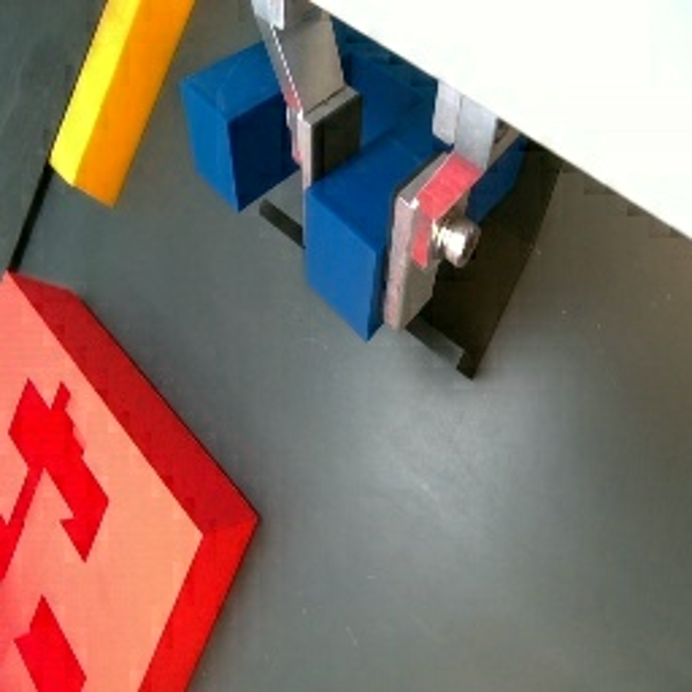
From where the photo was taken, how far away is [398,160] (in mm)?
151

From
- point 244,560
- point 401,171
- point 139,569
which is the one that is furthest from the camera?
point 244,560

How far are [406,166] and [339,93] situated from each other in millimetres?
30

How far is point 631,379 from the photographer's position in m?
0.188

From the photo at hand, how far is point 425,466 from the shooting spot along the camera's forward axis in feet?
0.727

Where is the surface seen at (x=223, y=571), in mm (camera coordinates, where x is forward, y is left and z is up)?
(245, 67, -97)

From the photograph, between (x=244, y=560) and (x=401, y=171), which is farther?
(x=244, y=560)

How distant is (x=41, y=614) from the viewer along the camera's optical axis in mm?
278

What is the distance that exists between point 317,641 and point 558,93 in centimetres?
23.4

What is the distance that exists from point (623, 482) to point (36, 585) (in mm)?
342

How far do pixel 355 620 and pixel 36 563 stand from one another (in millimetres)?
213

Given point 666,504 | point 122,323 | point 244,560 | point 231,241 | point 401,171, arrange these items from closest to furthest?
point 401,171, point 666,504, point 244,560, point 231,241, point 122,323

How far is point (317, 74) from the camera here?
13.3 centimetres

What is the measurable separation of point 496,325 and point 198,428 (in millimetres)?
195

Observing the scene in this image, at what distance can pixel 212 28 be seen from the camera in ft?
1.047

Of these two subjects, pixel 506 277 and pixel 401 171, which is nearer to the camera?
pixel 401 171

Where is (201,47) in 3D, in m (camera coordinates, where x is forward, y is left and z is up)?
(0.322, 0.105, 0.174)

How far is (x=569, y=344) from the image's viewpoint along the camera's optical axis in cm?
19.9

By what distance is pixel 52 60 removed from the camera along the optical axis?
364 mm

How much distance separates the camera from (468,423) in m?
0.215

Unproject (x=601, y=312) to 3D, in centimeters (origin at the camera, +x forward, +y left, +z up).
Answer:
(19.5, -12.2, 1.3)

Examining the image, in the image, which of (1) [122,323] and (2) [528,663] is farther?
(1) [122,323]

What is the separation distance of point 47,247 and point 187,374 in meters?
0.197
